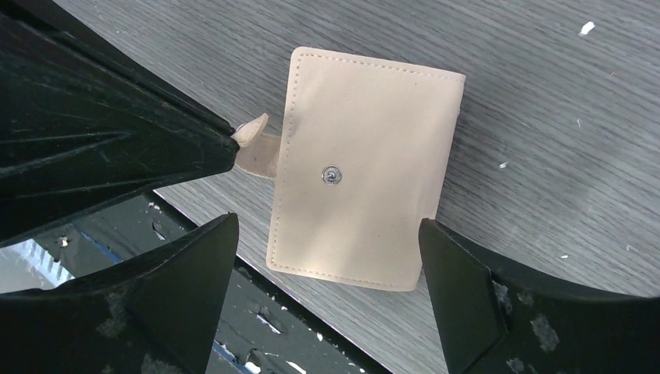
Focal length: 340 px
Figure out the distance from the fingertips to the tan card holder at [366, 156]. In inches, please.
Approximately 1.4 in.

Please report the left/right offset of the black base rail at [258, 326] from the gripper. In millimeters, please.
45 mm left.

